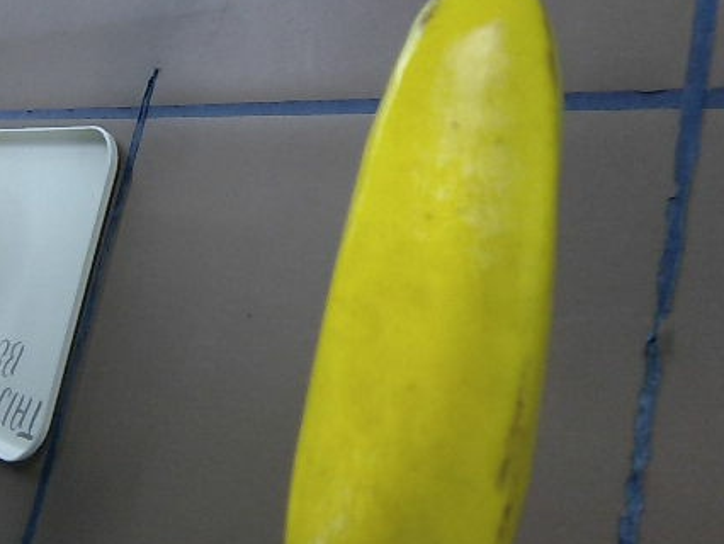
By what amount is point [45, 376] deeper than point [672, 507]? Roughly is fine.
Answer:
25 cm
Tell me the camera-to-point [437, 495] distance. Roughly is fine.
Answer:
12 cm
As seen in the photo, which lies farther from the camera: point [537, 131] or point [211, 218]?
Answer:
point [211, 218]
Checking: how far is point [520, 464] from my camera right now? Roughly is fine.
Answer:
12 cm
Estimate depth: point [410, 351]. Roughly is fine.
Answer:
12 cm
